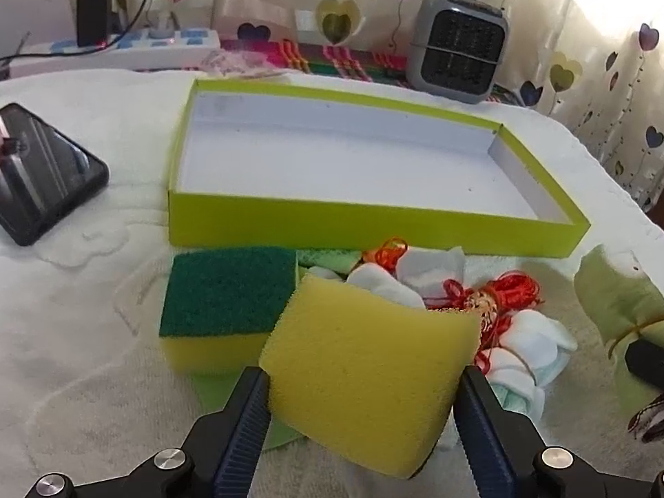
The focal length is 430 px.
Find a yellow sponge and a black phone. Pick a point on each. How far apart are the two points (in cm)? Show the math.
Yellow sponge: at (362, 371), depth ≈ 11.3 cm
Black phone: at (22, 166), depth ≈ 20.7 cm
Offset across the image ≈ 24.0 cm
Depth offset = 20.7 - 11.3 = 9.4 cm
Straight-line distance = sqrt(offset across the image^2 + depth offset^2) = sqrt(24.0^2 + 9.4^2) = 25.8 cm
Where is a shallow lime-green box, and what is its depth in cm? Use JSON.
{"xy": [293, 166], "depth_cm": 27.9}
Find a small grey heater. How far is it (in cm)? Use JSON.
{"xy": [458, 38], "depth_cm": 44.1}
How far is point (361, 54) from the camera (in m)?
0.555
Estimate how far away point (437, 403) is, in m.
0.107
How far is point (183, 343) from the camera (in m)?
0.151
